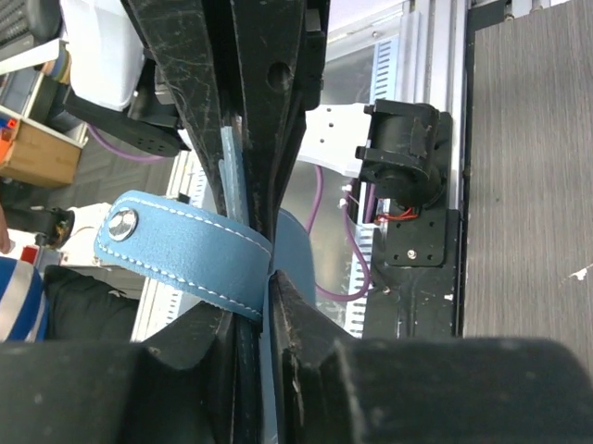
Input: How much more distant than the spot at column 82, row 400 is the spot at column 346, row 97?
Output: 610 mm.
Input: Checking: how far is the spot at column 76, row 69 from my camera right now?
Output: 352 mm.
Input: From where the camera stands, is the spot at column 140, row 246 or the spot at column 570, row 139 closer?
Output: The spot at column 140, row 246.
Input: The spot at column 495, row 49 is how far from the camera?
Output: 519 mm.
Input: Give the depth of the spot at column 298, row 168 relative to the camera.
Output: 646 mm.
